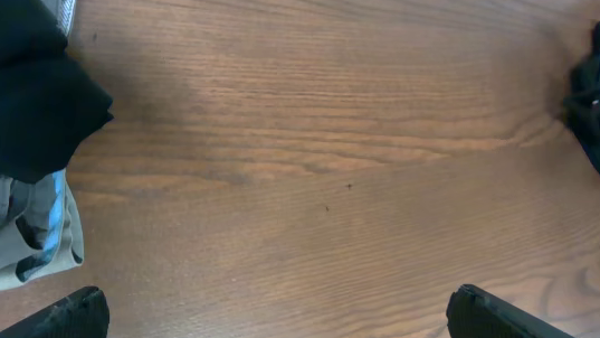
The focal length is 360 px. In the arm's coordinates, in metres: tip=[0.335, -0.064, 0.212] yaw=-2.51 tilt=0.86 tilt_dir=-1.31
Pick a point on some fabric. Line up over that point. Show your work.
Fabric: pixel (17, 104)
Going straight down, the gripper lands at: (170, 301)
Gap right in the image ≈ -0.108 m
Gap up in the image ≈ 0.106 m
Image right, in the arm's axes = (cos(yaw), sin(yaw)) = (cos(-2.51), sin(-2.51)) = (-0.807, -0.590)
Image up, in the arm's axes = (-sin(yaw), cos(yaw)) = (0.590, -0.807)
Move = gap right * image right + gap up * image up = -0.108 * (-0.807, -0.590) + 0.106 * (0.590, -0.807) = (0.150, -0.022) m
Goal = tip + move = (0.335, -0.064) + (0.150, -0.022) = (0.485, -0.086) m
Length of the move = sqrt(0.150^2 + (-0.022)^2) = 0.152 m
Lined up before the move (within 0.02 m)? 0.152 >= 0.02, so no
